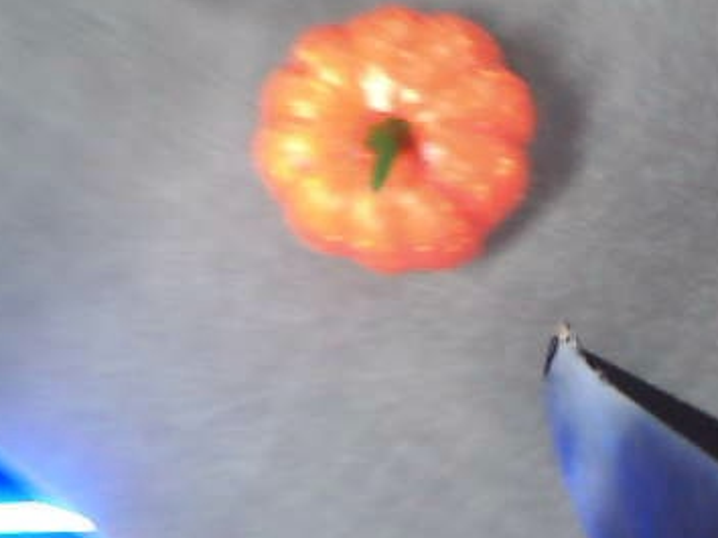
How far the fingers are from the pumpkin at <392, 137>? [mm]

133 mm

